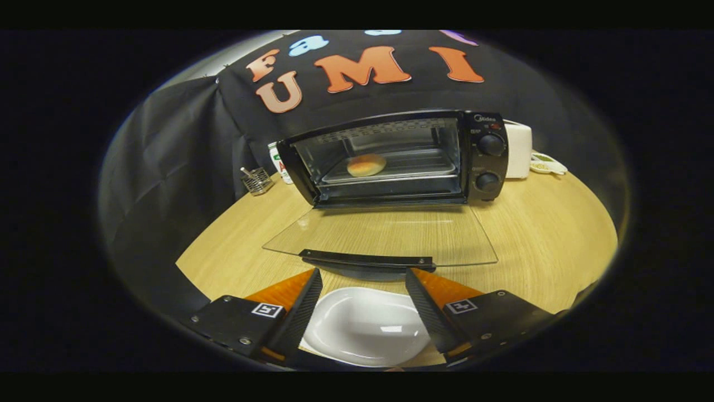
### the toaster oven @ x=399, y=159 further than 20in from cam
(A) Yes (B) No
B

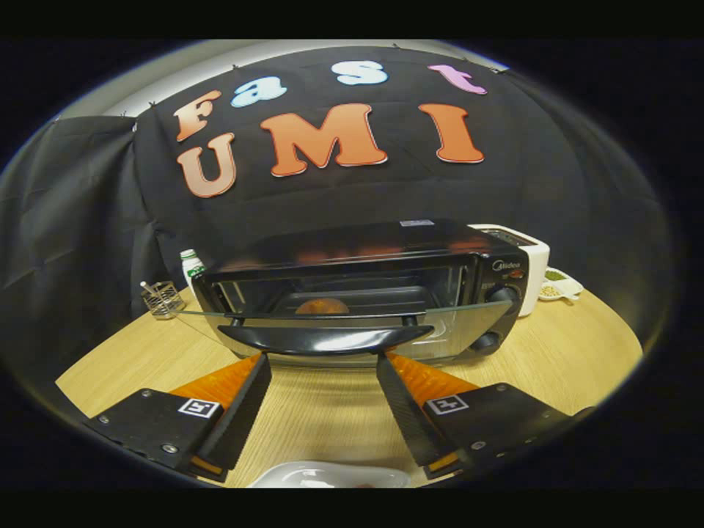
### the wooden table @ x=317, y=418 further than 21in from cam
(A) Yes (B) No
B

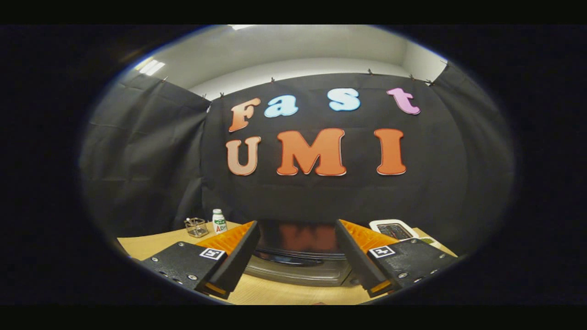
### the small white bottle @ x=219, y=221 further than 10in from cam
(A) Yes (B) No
A

